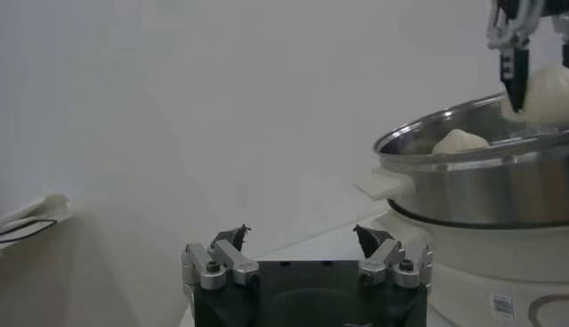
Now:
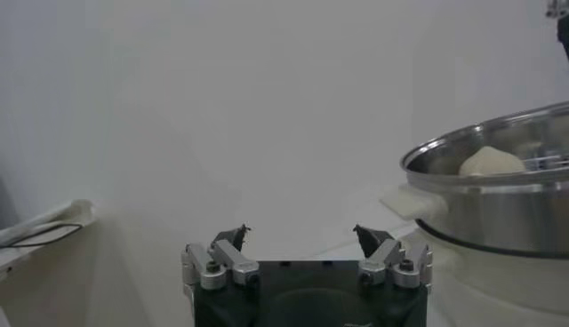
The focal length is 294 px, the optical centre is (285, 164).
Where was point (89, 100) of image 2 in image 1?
[59, 91]
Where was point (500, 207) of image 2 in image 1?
[463, 183]
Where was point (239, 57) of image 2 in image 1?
[216, 46]
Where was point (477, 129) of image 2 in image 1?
[447, 114]
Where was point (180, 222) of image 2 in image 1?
[160, 214]
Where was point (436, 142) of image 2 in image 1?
[409, 127]
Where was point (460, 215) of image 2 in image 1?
[429, 193]
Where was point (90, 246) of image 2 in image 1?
[66, 242]
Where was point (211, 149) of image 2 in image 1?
[189, 140]
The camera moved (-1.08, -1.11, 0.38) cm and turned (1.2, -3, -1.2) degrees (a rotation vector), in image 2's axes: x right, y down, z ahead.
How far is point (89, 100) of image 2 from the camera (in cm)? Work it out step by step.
Same point in image 1: (59, 91)
Lens distortion: small
With the camera's turn undone = (59, 91) rotated by (-1.2, 3, 1.2) degrees = (85, 96)
Parallax in x = 85 - 89 = -4 px, too small to triangulate
Depth by eye ≈ 64.0 cm
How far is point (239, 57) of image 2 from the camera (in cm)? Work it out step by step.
Same point in image 1: (216, 46)
Lens distortion: small
With the camera's turn undone = (216, 46) rotated by (-1.2, 3, 1.2) degrees = (235, 53)
Parallax in x = 235 - 239 = -4 px, too small to triangulate
Depth by eye ≈ 63.1 cm
